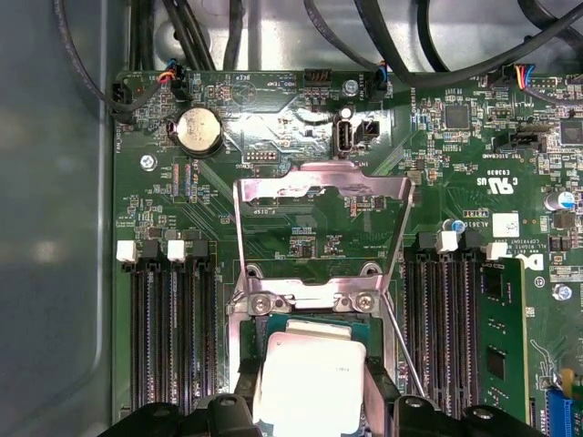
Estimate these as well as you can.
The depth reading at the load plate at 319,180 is 0.12 meters.
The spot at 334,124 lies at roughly 0.17 meters from the camera.
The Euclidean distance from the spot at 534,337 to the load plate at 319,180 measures 0.14 meters.
